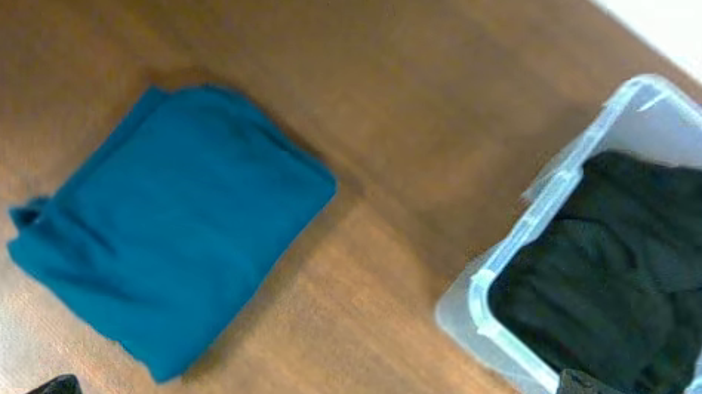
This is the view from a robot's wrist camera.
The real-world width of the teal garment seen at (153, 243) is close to 9.5 inches.
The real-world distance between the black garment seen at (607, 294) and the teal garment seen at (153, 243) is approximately 14.9 inches.
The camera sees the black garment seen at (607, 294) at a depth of 15.4 inches.
